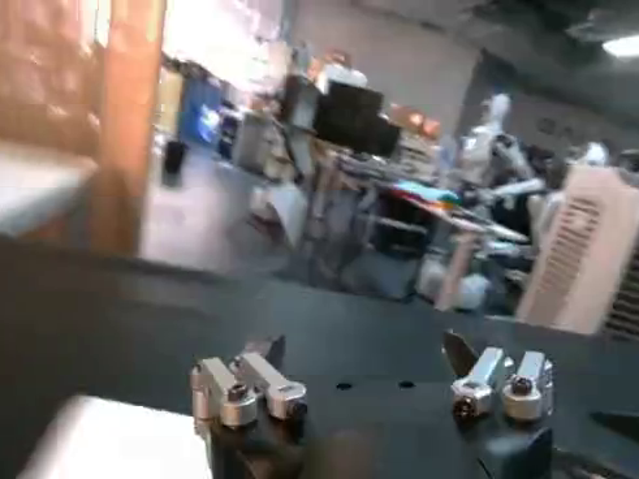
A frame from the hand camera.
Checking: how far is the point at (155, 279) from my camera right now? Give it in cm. 56.1cm
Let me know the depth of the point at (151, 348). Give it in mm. 425mm
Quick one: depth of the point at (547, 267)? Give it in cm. 162.3cm
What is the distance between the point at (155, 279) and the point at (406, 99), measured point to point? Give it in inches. 258.5in
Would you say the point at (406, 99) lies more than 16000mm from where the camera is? no
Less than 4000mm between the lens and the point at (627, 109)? no
